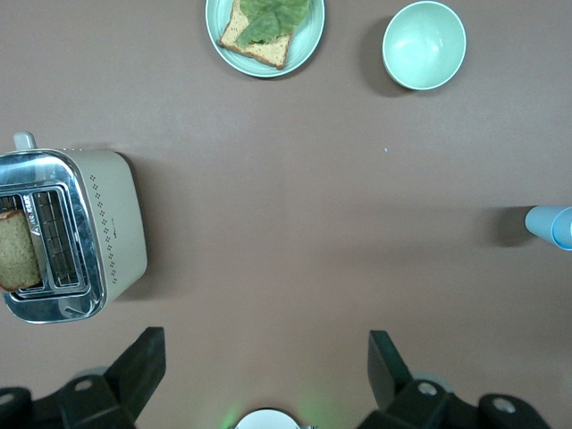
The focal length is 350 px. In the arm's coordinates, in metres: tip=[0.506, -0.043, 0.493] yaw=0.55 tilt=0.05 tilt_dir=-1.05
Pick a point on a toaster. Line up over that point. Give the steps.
Toaster: at (76, 194)
Where the gripper would land: (283, 214)
Gap right in the picture: about -0.281 m
Gap up in the picture: about 0.058 m
Picture right, in the arm's axes = (cos(yaw), sin(yaw)) = (cos(0.55), sin(0.55)) = (0.853, 0.523)
Picture up, in the arm's axes = (-sin(yaw), cos(yaw)) = (-0.523, 0.853)
Move = gap right * picture right + gap up * picture up = -0.281 * (0.853, 0.523) + 0.058 * (-0.523, 0.853) = (-0.270, -0.097) m
Target = tip + move = (0.506, -0.043) + (-0.270, -0.097) = (0.236, -0.140) m
Length of the move = sqrt((-0.270)^2 + (-0.097)^2) = 0.287 m
Lined up before the move (within 0.02 m)? 0.287 >= 0.02, so no
